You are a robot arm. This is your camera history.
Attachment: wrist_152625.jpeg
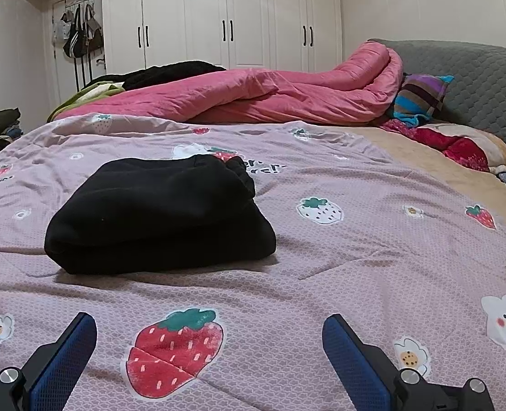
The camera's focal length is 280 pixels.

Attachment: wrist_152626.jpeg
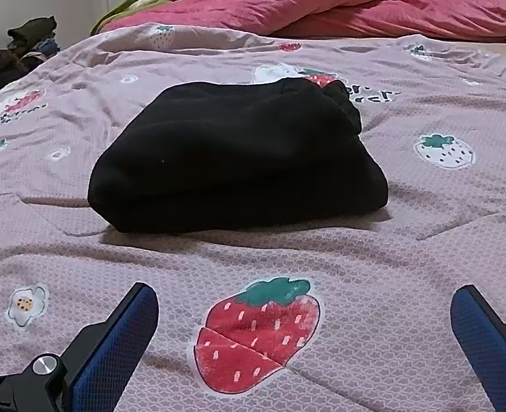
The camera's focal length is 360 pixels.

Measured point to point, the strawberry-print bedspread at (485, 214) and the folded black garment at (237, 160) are 17.4 cm apart.
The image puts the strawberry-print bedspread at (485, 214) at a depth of 21.5 cm.
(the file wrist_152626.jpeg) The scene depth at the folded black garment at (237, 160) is 21.5 cm.
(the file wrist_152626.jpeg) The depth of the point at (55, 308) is 19.1 cm.
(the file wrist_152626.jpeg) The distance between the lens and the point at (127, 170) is 22.8 cm.
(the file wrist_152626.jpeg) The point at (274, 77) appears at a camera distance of 53.9 cm.
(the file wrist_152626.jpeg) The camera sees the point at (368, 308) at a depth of 16.3 cm.
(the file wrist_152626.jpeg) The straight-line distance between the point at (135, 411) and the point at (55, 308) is 9.4 cm.
